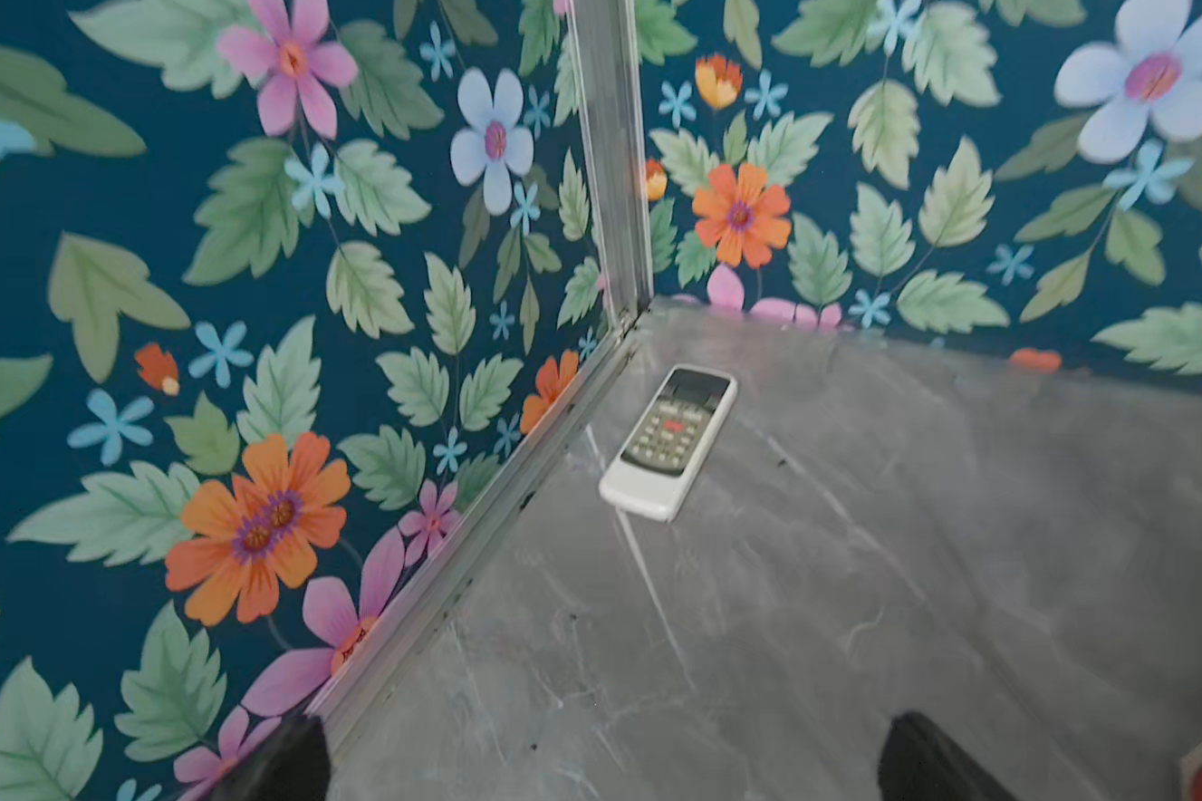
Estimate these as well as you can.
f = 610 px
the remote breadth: 53mm
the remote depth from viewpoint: 392mm
